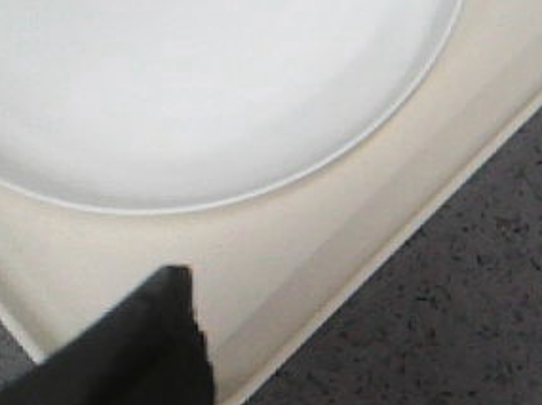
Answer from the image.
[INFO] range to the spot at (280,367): 10.5 in.
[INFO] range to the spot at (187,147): 11.2 in.
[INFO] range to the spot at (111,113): 11.5 in.
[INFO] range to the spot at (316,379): 10.4 in.
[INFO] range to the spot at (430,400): 10.2 in.
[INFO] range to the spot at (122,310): 4.0 in.
